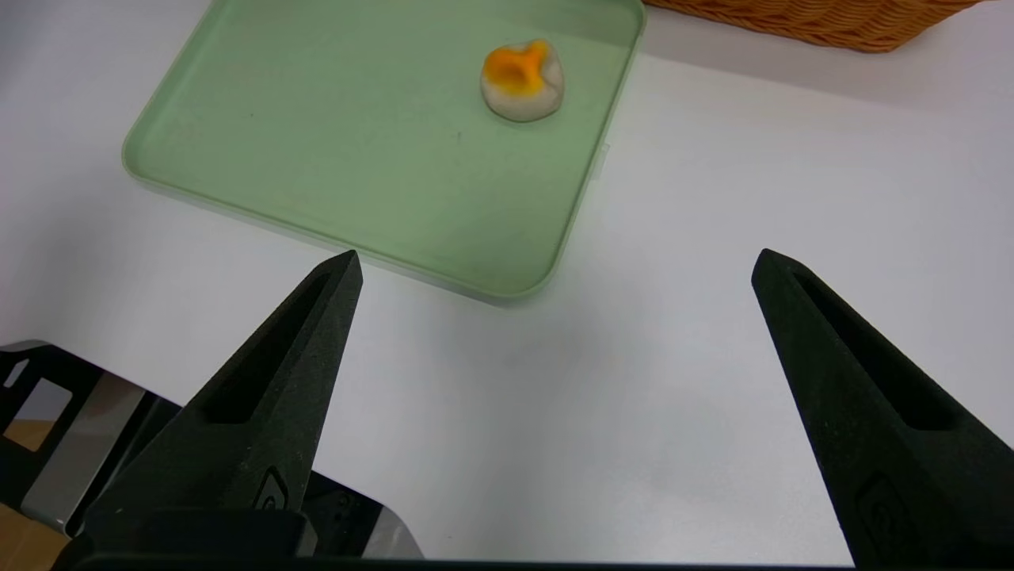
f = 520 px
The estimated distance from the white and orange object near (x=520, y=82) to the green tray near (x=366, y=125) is 0.13 meters.
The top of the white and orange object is 0.05 meters above the table.
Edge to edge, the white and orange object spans 0.06 meters.
